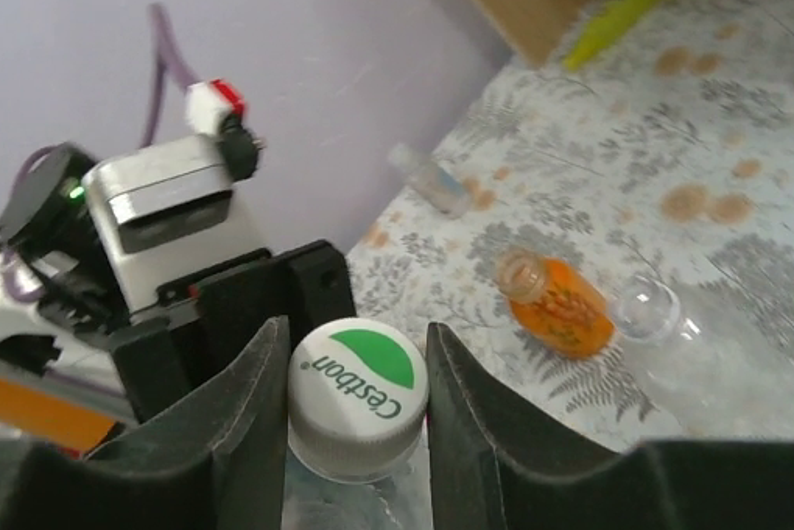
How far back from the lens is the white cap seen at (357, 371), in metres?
It's about 0.116 metres away.
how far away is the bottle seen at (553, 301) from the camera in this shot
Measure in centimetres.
The depth is 47.6 centimetres.
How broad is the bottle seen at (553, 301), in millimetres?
Probably around 58 millimetres.
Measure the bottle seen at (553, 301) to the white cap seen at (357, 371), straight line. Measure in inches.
~15.3 inches
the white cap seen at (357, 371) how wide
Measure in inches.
Approximately 0.8 inches.
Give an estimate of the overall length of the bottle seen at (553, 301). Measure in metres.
Estimated 0.116 metres.
